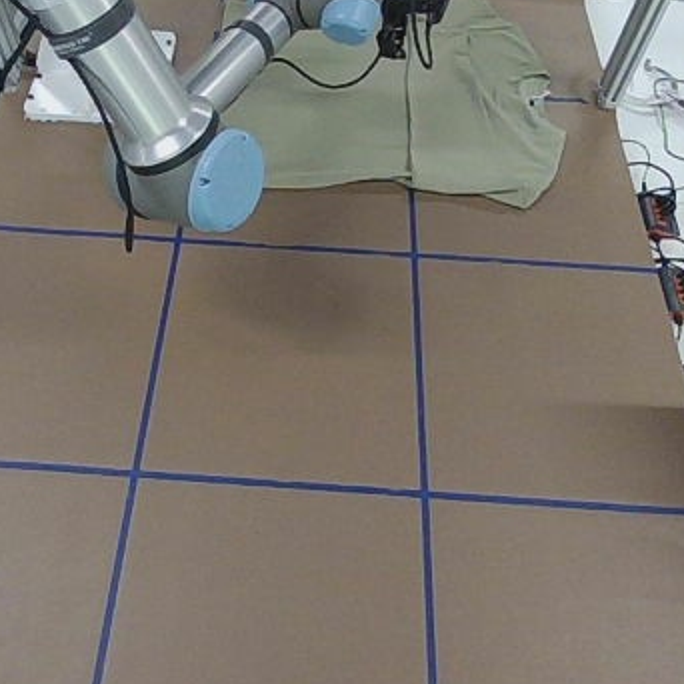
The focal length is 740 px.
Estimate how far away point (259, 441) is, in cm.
105.1
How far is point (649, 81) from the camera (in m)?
1.642
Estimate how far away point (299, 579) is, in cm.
94.6
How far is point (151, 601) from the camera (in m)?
0.930
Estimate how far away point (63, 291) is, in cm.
119.4
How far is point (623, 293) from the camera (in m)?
1.193
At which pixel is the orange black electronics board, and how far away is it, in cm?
(659, 213), 137.4 cm
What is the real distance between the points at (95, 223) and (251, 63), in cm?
41.7
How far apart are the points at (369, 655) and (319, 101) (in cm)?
97.2
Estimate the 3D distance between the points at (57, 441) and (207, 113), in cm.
53.5
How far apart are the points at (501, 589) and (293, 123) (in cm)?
87.1
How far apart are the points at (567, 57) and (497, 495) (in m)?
0.961
